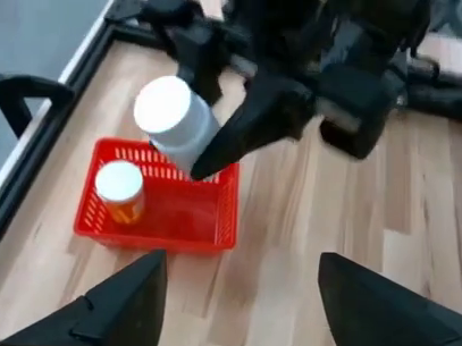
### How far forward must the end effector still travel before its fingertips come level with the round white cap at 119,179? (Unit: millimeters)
243mm.

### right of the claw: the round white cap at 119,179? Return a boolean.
False

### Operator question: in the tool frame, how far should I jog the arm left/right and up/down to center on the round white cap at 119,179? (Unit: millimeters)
102mm to the left and 40mm down.

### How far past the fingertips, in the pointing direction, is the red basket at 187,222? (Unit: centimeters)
28.3cm.

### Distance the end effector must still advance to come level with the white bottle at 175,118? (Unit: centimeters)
10.6cm.

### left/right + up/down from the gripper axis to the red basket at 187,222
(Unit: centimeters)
4.1cm to the left and 10.1cm down.

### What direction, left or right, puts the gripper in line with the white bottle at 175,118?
Left.

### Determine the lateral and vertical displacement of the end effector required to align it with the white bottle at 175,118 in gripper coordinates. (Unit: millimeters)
32mm to the left and 33mm up.

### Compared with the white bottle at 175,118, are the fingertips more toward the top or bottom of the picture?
Bottom.

